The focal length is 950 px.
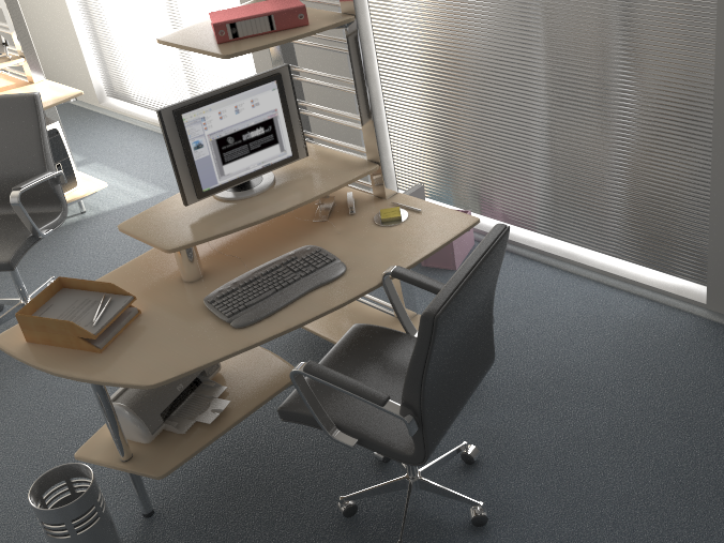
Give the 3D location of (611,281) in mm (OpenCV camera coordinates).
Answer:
(1125, 44, 4228)

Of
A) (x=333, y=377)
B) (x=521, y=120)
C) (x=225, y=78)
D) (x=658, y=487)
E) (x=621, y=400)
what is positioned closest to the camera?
(x=333, y=377)

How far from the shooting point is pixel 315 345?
423 cm

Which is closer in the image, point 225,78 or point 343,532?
point 343,532

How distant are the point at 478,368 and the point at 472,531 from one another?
0.60 metres

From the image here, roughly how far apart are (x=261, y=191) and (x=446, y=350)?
1183 mm

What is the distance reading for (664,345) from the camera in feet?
12.6

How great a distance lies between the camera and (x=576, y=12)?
3.76 m

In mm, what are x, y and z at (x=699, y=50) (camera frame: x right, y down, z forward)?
(1261, -824, 3449)

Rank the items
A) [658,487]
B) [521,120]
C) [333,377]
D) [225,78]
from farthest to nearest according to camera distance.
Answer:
[225,78], [521,120], [658,487], [333,377]

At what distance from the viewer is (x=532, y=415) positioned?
3.62 meters

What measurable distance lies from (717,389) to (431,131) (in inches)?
76.1

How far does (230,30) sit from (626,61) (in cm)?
157

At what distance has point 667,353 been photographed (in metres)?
3.78

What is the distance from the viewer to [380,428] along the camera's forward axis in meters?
2.94

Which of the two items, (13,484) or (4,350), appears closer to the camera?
(4,350)

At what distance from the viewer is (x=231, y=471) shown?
12.0 ft

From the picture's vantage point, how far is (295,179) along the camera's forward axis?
11.9 ft

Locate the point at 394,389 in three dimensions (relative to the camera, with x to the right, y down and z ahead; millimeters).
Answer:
(107, 379, 3071)

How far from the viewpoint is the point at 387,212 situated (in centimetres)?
358

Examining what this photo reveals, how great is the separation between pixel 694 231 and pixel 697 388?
68 cm

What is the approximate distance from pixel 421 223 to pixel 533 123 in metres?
1.02

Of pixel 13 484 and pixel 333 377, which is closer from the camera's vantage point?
pixel 333 377
